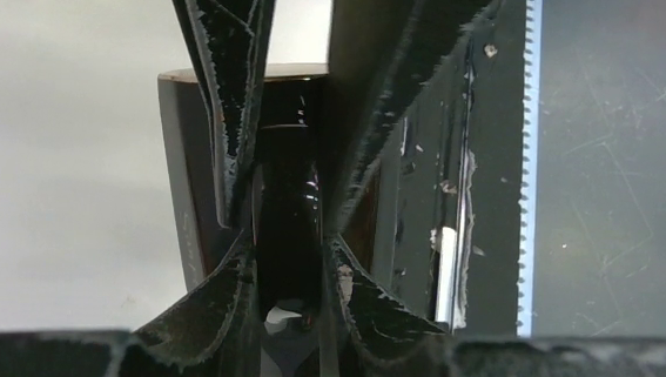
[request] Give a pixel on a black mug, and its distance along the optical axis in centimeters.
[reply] <288, 199>, 11.7 cm
